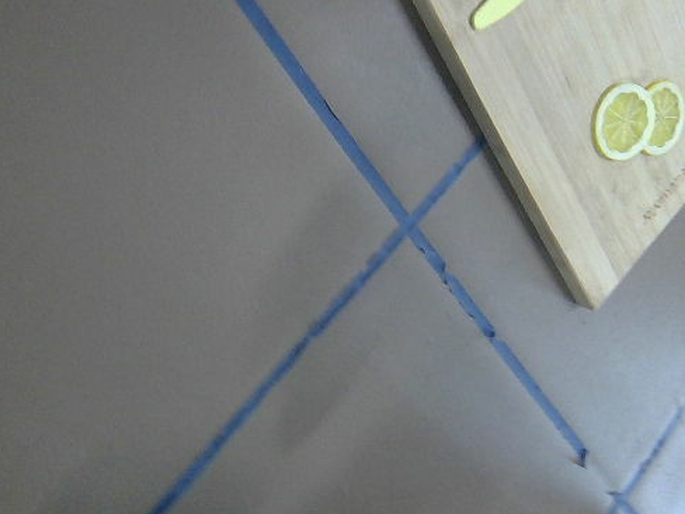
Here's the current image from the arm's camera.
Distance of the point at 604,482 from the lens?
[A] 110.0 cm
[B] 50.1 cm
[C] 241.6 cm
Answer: B
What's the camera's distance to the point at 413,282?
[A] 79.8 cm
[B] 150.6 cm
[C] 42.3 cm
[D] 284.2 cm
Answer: C
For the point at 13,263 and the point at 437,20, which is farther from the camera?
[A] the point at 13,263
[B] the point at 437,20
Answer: B
